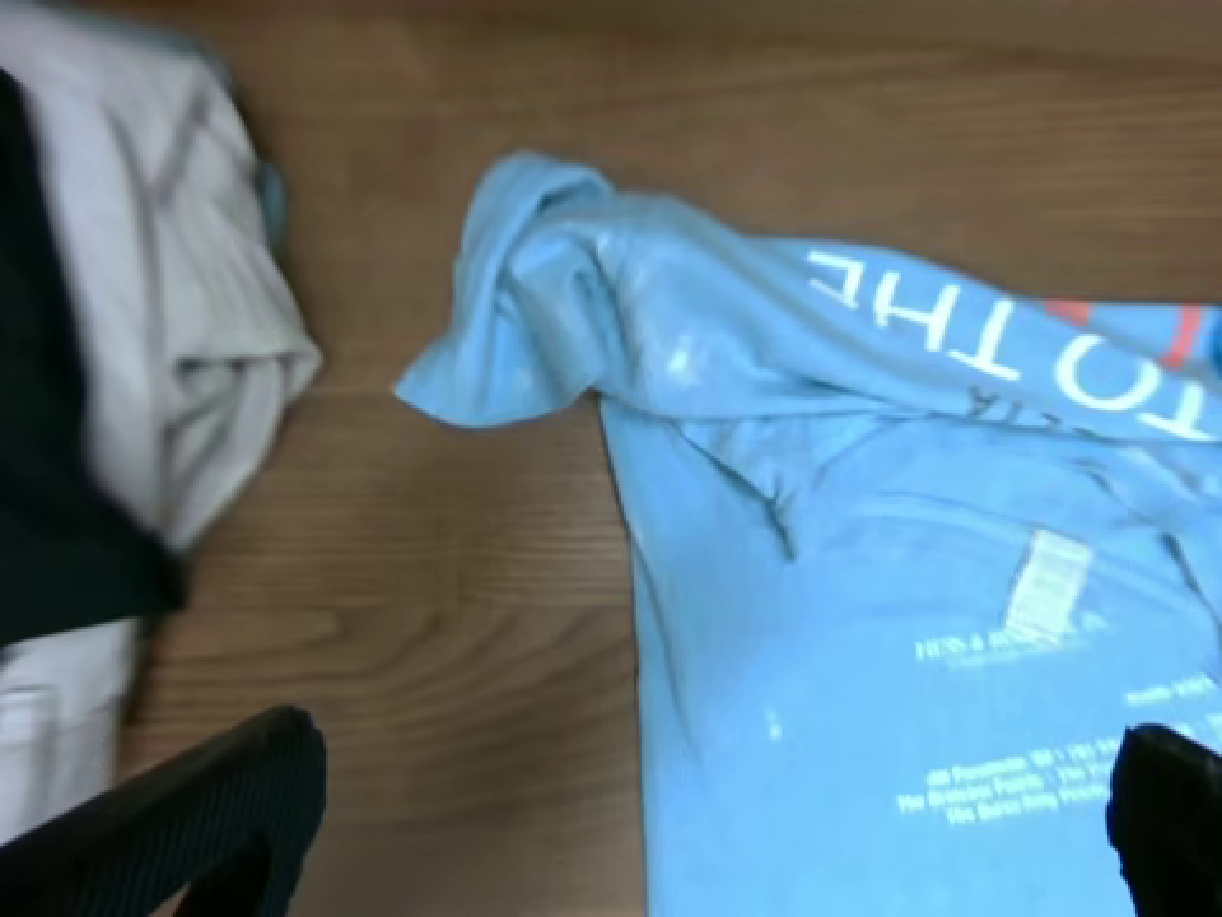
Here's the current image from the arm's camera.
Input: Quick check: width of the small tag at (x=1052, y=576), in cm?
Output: 2.9 cm.
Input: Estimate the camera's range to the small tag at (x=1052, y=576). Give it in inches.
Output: 14.3 in.
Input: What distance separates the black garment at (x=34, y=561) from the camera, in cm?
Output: 22.0 cm.
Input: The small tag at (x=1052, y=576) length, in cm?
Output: 4.5 cm.
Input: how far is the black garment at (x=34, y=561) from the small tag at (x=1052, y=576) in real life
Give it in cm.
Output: 36.1 cm.
